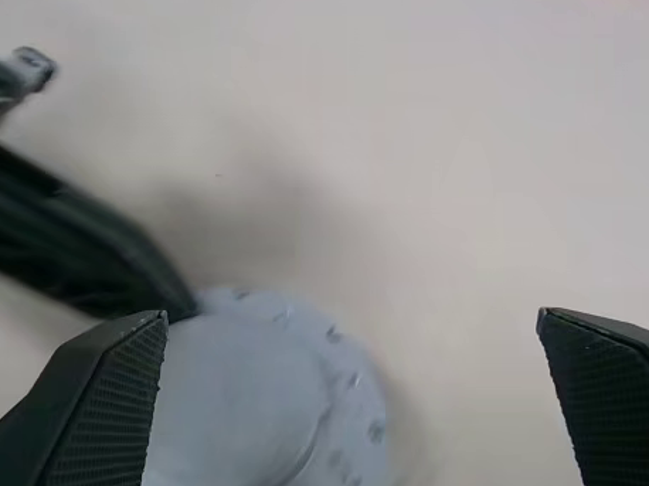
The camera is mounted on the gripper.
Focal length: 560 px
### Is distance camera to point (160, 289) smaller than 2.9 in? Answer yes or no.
No

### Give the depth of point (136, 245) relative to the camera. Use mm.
About 150 mm

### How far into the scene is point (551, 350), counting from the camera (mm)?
About 100 mm

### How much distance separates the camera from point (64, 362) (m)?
About 0.072 m

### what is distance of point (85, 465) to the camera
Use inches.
About 2.5 in

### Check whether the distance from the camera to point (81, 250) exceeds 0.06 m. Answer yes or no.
Yes

